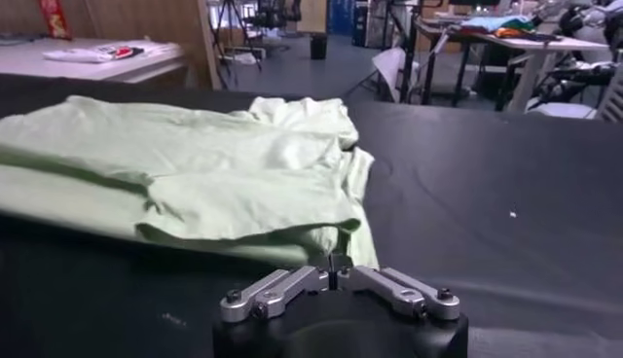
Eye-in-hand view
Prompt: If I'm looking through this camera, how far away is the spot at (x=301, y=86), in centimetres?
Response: The depth is 370.4 centimetres.

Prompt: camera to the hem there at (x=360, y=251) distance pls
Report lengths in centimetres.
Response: It's about 25.7 centimetres away.

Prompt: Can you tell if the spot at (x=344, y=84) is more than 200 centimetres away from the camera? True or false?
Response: true

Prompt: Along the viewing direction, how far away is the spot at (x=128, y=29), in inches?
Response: 55.6 inches from the camera.

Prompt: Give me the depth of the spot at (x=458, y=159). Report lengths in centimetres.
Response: About 41.1 centimetres.

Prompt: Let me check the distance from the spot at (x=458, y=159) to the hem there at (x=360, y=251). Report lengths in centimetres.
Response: They're about 23.1 centimetres apart.

